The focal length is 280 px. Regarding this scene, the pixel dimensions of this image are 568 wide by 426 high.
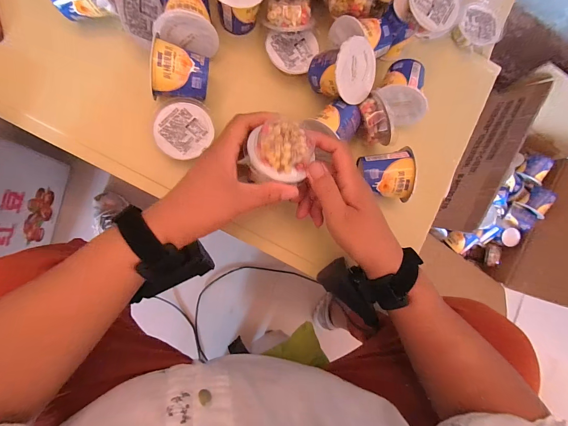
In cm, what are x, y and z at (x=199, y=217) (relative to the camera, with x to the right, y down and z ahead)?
(-7.3, 0.4, 24.0)

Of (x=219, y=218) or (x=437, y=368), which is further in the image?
(x=437, y=368)

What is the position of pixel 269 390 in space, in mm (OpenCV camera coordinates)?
(-13, 151, 235)

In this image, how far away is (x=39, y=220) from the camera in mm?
612

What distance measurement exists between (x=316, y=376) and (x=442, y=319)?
13.6 cm

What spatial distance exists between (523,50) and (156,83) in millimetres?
1005

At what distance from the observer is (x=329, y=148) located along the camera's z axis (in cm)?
28.0

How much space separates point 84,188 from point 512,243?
105.4 centimetres

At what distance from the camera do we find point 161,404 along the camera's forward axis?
0.704ft

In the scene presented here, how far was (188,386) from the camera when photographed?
23.1 cm

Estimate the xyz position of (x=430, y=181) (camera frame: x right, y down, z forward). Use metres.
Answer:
(0.216, -0.046, 0.406)

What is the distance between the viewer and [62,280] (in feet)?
0.739

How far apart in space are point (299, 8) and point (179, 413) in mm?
431

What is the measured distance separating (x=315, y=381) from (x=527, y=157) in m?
0.770

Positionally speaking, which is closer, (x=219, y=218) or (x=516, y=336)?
(x=219, y=218)

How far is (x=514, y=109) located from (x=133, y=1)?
2.438ft

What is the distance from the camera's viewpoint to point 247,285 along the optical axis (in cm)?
76.1

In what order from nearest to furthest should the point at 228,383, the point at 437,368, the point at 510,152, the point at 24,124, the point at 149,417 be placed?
the point at 149,417 → the point at 228,383 → the point at 437,368 → the point at 24,124 → the point at 510,152

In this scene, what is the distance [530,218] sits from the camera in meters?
0.670

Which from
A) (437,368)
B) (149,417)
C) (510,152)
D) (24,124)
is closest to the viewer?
(149,417)

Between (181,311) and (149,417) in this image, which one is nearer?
(149,417)

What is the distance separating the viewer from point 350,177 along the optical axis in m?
0.269

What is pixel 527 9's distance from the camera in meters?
0.673
